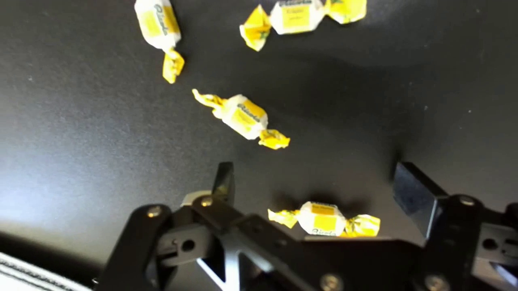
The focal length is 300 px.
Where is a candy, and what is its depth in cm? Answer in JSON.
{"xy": [322, 221], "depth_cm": 16.7}
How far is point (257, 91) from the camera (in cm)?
16.1
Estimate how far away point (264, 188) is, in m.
0.183
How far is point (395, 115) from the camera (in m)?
0.154
